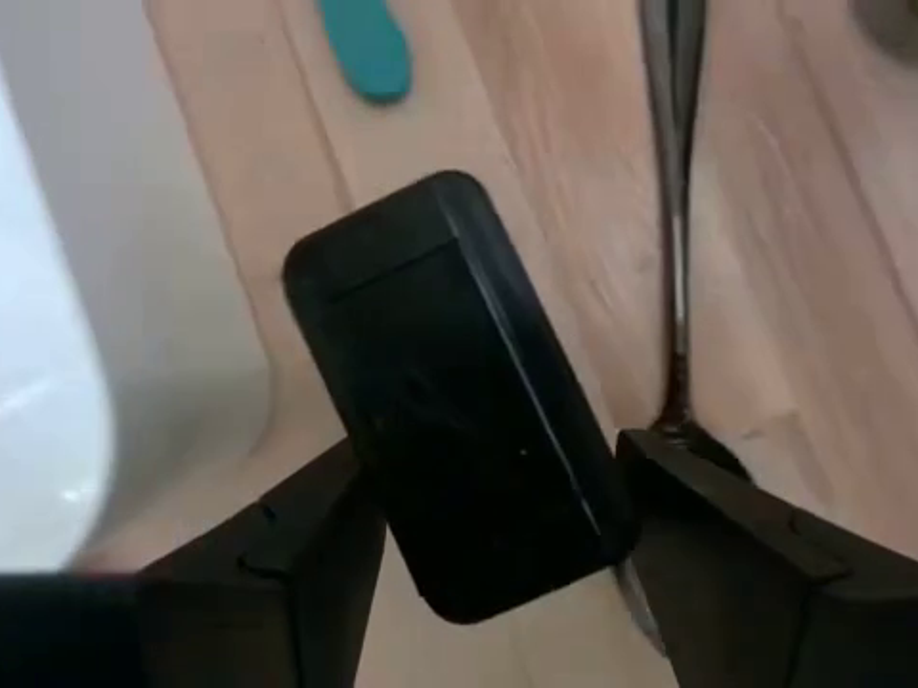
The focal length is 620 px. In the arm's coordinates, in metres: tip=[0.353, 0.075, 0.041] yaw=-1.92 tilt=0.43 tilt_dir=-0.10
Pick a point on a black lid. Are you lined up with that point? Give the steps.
Black lid: pixel (448, 390)
Where the gripper would land: (507, 450)
Offset right in the picture ~ -0.007 m
Offset up in the picture ~ 0.010 m
Picture right, in the arm's axes = (cos(yaw), sin(yaw)) = (cos(-1.92), sin(-1.92)) = (-0.342, -0.940)
Picture up, in the arm's axes = (-sin(yaw), cos(yaw)) = (0.940, -0.342)
Move = offset right * picture right + offset up * picture up = -0.007 * (-0.342, -0.940) + 0.010 * (0.940, -0.342) = (0.012, 0.003) m
Goal = tip + move = (0.353, 0.075) + (0.012, 0.003) = (0.365, 0.078) m
Distance to move = sqrt(0.012**2 + 0.003**2) = 0.012 m
Lined up (within 0.02 m)? 0.012 < 0.02, so yes
